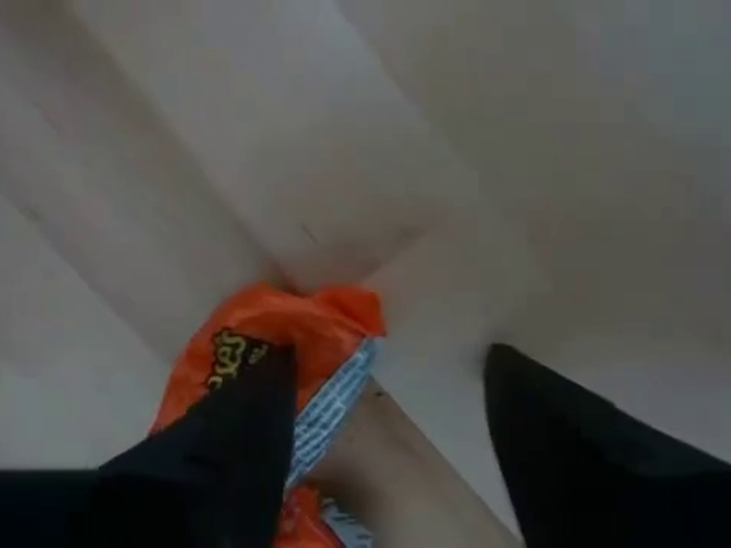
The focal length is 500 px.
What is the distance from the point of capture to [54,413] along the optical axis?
0.14 meters

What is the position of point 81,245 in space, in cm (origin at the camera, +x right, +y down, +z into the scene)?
(-7.0, -0.7, 11.7)

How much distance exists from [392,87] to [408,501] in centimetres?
9.6

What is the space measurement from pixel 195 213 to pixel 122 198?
1.9 cm

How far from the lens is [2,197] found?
0.386 ft

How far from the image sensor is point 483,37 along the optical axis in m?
0.08

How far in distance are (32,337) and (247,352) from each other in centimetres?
7.8

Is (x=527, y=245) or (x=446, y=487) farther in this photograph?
(x=446, y=487)

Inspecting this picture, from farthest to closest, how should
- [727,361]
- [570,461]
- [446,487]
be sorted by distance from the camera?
[446,487], [727,361], [570,461]

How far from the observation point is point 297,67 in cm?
9.1

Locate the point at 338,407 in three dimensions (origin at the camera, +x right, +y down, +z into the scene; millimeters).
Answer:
(-6, 28, 103)

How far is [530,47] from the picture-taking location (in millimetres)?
82

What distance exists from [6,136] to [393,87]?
0.09 metres

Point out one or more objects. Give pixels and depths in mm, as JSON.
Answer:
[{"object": "orange candy", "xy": [267, 321], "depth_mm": 99}]

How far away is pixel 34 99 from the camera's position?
106 millimetres

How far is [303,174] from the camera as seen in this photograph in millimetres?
98

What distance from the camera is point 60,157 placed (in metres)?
0.11

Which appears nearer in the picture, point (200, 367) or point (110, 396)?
point (200, 367)
